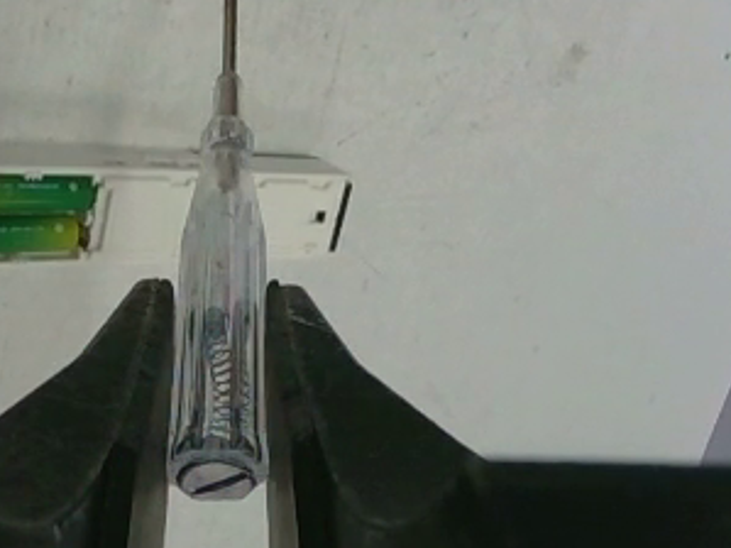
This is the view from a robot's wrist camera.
### Depth of the spot at pixel 240,35 from the viewer?
It's about 28.9 centimetres away.

### the depth at the spot at pixel 18,299?
27.6 centimetres, roughly.

### Estimate how far from the lens the spot at pixel 702,86 is.
47.4 centimetres or so.

### Let me know the depth of the spot at pixel 541,390.
Its depth is about 49.2 centimetres.

### Quick one: depth of the spot at pixel 568,57?
It's 39.8 centimetres away.

### What depth would a depth sensor at the camera report for the spot at pixel 135,238?
26.6 centimetres.

### From where this photo was taken, how far away is the spot at pixel 99,505?
Somewhere near 6.7 centimetres.

### Not the pixel distance, the real one: how far is the spot at pixel 702,86 from the spot at pixel 99,505?
roughly 45.6 centimetres

